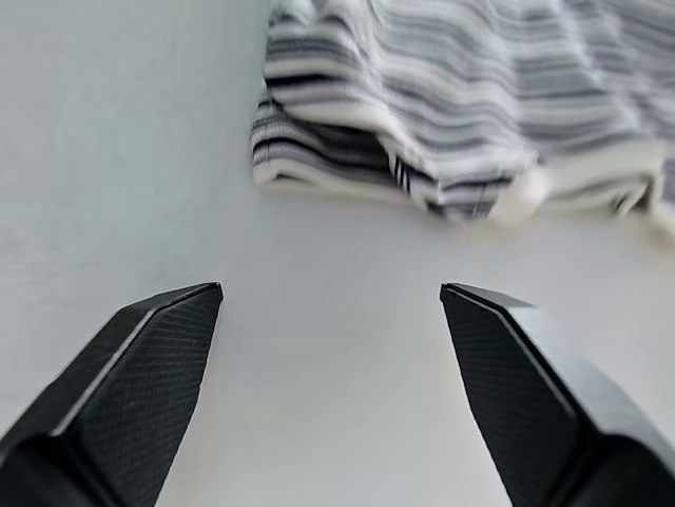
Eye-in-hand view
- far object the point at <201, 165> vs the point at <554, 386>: The point at <201, 165>
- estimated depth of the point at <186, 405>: 8 cm
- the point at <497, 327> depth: 7 cm
